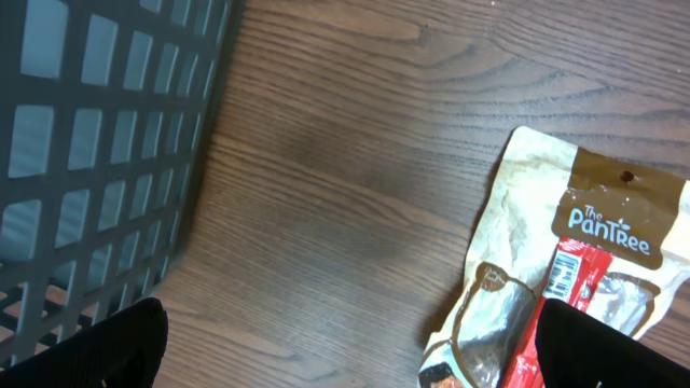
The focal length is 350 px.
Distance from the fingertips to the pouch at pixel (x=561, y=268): 20 centimeters.
